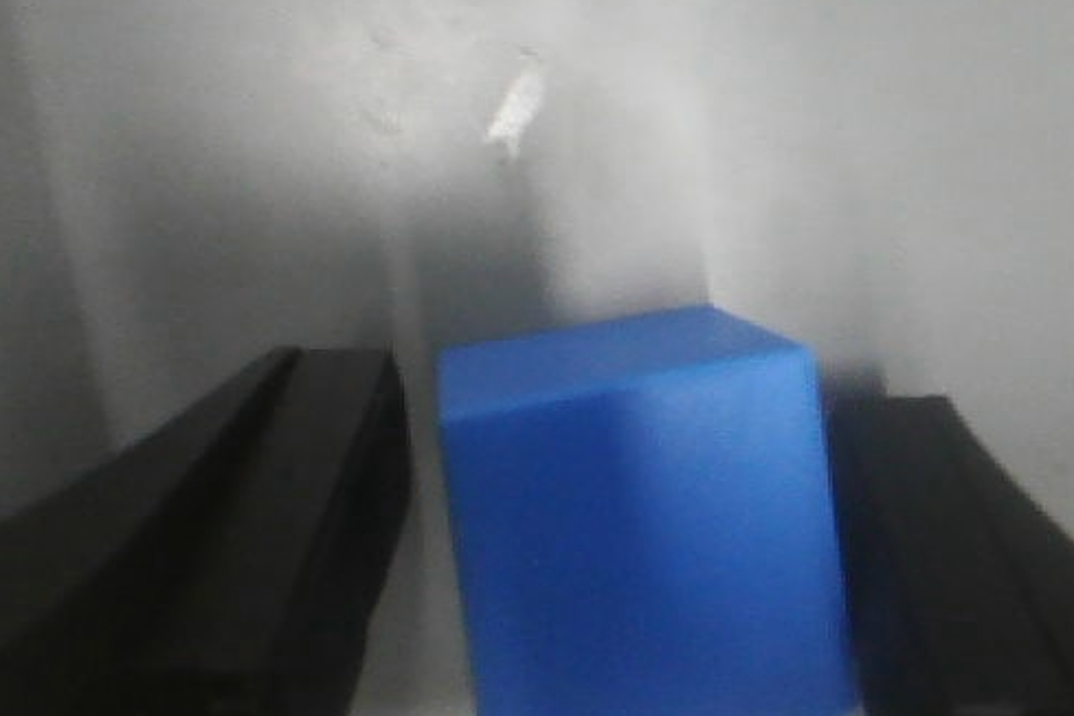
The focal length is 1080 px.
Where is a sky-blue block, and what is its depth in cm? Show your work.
Location: (649, 558)
Edges: (460, 567), (830, 515)
Size in pixels = √((830 - 460)² + (567 - 515)²) = 374 px
Actual size ≈ 3.5 cm
Distance from the camera = focal length · actual size / size in pixels = 1080 · 3.5 / 374 = 10.1 cm
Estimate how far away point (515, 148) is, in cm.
13.0
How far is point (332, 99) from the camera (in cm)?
12.7
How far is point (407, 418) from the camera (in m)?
0.123
